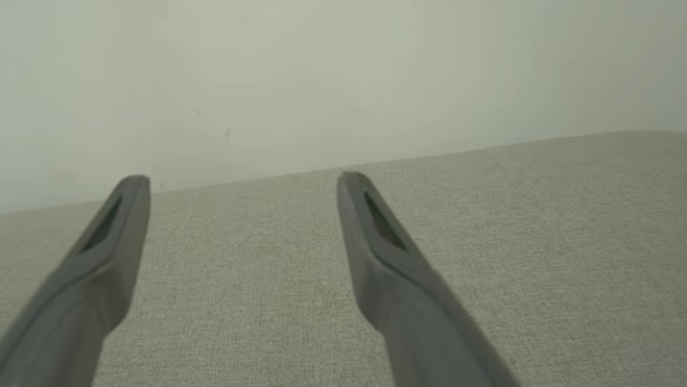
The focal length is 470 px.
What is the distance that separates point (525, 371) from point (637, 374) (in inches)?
2.01

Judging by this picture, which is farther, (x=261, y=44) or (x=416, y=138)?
(x=416, y=138)

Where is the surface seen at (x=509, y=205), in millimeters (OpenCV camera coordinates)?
(126, 8, 396)

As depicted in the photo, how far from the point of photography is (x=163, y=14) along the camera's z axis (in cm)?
56.4

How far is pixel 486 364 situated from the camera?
74 mm

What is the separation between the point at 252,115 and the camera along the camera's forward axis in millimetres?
638

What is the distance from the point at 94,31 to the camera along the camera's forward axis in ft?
1.853

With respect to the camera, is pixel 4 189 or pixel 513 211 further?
pixel 4 189

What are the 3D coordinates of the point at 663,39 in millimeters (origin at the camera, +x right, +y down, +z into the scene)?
(396, -193, 633)

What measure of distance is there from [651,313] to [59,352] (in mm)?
309

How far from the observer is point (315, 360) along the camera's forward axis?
10.73 inches

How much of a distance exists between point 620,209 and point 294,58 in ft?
1.291

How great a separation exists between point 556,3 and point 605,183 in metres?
0.294

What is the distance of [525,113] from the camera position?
0.666 m

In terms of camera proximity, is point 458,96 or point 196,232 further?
point 458,96

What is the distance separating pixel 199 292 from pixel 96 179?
1.460 feet

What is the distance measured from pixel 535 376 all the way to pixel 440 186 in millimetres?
200

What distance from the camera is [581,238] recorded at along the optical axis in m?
0.353

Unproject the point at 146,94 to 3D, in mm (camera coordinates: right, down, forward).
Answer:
(-274, -136, 611)

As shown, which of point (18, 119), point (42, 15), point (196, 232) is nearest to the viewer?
point (196, 232)

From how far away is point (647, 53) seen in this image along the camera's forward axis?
0.639 metres

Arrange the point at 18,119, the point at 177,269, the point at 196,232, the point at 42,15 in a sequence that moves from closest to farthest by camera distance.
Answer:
the point at 177,269 → the point at 196,232 → the point at 42,15 → the point at 18,119

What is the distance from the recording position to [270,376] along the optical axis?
0.265 m
